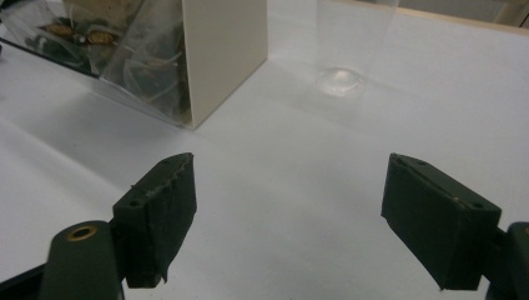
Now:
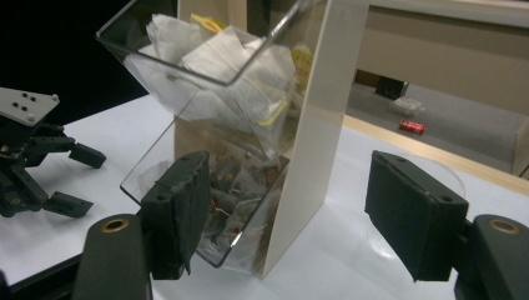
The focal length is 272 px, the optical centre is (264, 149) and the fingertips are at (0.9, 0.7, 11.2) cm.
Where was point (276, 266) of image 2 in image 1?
[210, 118]
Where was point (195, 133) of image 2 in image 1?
out of view
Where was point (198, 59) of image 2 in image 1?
out of view
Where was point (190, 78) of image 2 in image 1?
out of view
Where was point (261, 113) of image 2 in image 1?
out of view
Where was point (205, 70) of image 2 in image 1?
out of view
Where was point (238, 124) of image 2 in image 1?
out of view
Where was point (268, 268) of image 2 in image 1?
[199, 118]
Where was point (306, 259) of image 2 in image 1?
[246, 109]
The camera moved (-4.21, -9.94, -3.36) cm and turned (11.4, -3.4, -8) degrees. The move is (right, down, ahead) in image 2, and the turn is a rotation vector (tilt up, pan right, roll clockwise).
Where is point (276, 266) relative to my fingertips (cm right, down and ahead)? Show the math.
Same point in image 1: (210, 118)
Lens distortion: small
With the camera's turn undone = (210, 118) rotated by (-11.4, 3.4, 8) degrees = (228, 166)
Disparity in y = 166 - 266 = -100 px
Pixels from centre = 166 - 149 = 17 px
Depth = (focal length * move down - pixels from centre * move ahead) / disparity = (272 * (-9.94) - 17 * (-3.36)) / (-100) = (-2703.68 - (-57.12)) / (-100) = -2646.56 / (-100) = 26.5 cm
Right of the camera = (x - centre x) * depth / focal length = (276 - 264) * 26.5 / 272 = 1.2 cm
Down from the camera = (y - centre y) * depth / focal length = (266 - 149) * 26.5 / 272 = 11.4 cm
Offset = (right, down, depth) - fingertips = (1.2, 11.4, 26.5) - (0.9, 0.7, 11.2) = (0.3, 10.7, 15.3) cm
Would the fingertips close on that exact spot? no
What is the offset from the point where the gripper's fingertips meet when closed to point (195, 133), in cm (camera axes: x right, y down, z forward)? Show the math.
Same point in image 1: out of view, so can't triangulate
Depth: about 28.6 cm
Right of the camera = (x - centre x) * depth / focal length = (195 - 264) * 28.6 / 272 = -7.3 cm
Down from the camera = (y - centre y) * depth / focal length = (133 - 149) * 28.6 / 272 = -1.7 cm
Offset = (right, down, depth) - fingertips = (-7.3, -1.7, 28.6) - (0.9, 0.7, 11.2) = (-8.2, -2.4, 17.4) cm
Would the fingertips close on that exact spot? no
